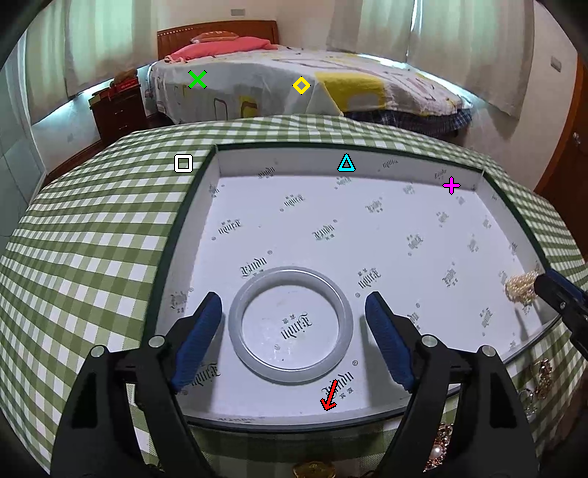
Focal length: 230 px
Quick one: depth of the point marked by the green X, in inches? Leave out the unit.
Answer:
26
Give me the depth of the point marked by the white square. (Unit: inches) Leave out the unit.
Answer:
9
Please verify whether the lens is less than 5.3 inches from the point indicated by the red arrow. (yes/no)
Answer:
yes
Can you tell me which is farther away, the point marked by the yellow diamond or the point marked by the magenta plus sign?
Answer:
point marked by the yellow diamond
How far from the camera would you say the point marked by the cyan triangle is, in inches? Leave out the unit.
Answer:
8
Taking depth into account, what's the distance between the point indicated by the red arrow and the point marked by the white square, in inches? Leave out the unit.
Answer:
11
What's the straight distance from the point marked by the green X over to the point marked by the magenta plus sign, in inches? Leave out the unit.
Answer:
36
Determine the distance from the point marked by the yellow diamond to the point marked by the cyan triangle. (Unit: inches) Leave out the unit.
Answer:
11
